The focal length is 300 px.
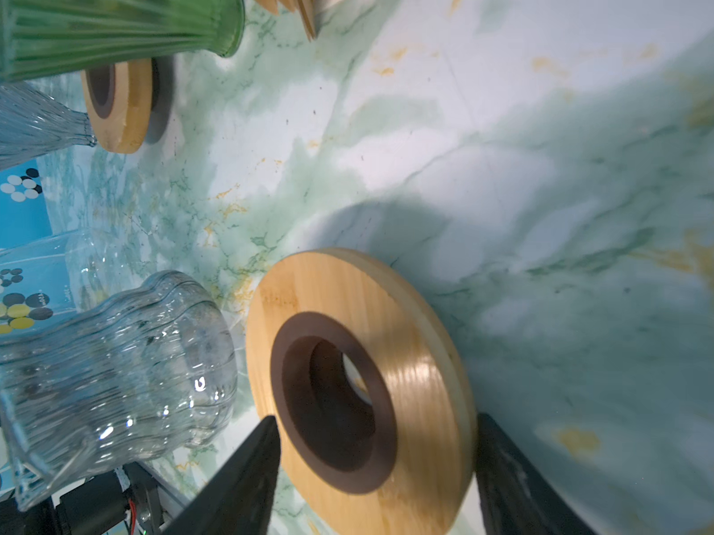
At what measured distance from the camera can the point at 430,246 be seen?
10.0 cm

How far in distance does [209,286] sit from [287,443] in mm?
123

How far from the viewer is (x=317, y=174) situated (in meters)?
0.13

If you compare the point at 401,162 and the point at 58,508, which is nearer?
the point at 401,162

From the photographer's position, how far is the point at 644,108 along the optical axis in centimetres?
6.2

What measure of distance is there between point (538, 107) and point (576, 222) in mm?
30

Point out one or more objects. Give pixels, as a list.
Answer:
- wooden ring (423, 361)
- clear ribbed dripper (1, 116)

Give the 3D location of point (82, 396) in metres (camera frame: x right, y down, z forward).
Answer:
(-0.122, 0.054, 0.143)

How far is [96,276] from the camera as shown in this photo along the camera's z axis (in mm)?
408

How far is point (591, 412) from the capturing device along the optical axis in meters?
0.08

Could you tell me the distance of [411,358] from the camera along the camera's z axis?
0.261 feet

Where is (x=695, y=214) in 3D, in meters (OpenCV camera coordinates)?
(0.073, -0.011, 0.059)

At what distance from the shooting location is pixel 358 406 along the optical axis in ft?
0.41

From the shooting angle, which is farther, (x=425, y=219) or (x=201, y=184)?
(x=201, y=184)

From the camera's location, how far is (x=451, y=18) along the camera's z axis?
8.5 cm

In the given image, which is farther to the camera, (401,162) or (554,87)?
(401,162)

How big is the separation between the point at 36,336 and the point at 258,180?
0.13 meters

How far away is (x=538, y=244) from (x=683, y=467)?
0.06 m
